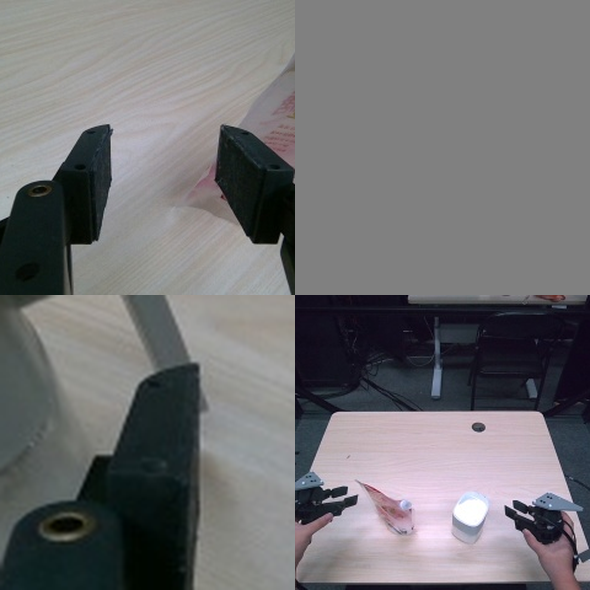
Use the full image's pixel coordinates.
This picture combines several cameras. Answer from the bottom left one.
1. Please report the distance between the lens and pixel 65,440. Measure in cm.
Approximately 16.5 centimeters.
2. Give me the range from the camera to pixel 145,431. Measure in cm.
Approximately 8.4 centimeters.
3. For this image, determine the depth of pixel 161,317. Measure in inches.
Approximately 6.7 inches.
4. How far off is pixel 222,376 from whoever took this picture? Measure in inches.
Approximately 9.4 inches.
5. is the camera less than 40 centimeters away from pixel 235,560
Yes.
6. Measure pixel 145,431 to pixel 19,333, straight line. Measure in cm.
Approximately 6.4 centimeters.
